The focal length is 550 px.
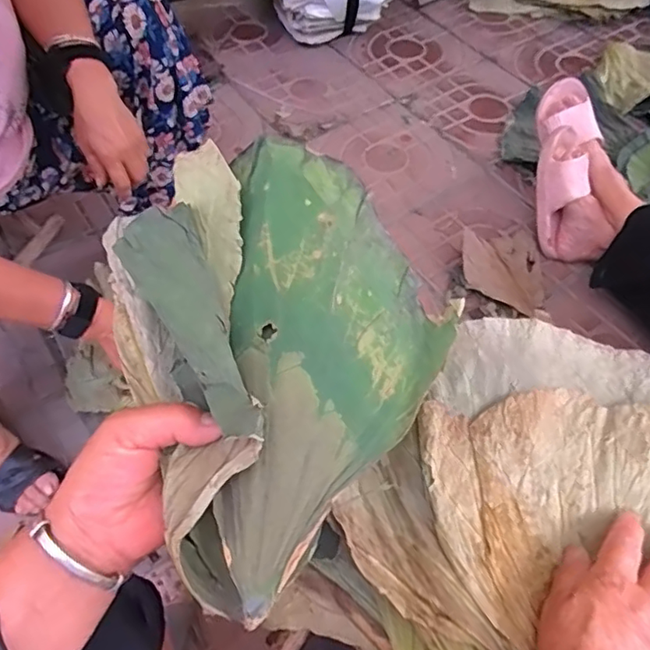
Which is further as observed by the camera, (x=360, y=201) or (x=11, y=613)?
(x=360, y=201)

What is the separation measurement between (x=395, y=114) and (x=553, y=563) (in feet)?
3.738

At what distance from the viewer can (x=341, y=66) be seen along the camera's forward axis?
1448 millimetres

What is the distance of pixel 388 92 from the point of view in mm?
1375

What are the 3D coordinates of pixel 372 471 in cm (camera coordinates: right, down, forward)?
(3.7, 11.5, 43.3)

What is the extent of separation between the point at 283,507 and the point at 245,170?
0.221 m

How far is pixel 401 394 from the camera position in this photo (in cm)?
35.2

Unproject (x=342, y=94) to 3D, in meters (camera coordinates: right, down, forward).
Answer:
(0.045, -0.585, 1.407)

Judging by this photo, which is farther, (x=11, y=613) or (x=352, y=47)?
(x=352, y=47)

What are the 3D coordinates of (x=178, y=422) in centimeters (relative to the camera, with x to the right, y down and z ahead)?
(-7.8, 5.2, 29.7)

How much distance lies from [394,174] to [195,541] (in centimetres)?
104.3

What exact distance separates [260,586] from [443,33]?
1.680 metres

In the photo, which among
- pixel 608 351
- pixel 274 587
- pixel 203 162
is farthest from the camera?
pixel 608 351

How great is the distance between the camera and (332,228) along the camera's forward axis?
0.354m

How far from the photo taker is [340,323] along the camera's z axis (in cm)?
34.4

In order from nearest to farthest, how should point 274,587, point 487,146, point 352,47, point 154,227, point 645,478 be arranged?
point 274,587 → point 154,227 → point 645,478 → point 487,146 → point 352,47

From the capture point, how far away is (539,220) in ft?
3.387

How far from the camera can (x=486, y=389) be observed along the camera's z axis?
452 millimetres

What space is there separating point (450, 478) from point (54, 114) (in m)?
0.754

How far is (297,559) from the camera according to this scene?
0.283 m

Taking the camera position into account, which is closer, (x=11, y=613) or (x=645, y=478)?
(x=11, y=613)

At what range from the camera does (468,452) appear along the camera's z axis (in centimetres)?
42.6

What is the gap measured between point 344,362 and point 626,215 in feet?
2.694
